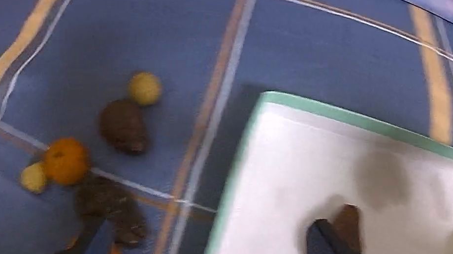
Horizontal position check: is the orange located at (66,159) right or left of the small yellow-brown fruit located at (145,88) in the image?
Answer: Left.
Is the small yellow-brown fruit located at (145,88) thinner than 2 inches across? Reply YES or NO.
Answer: YES.
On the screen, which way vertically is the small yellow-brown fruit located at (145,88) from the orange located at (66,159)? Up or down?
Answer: Up.
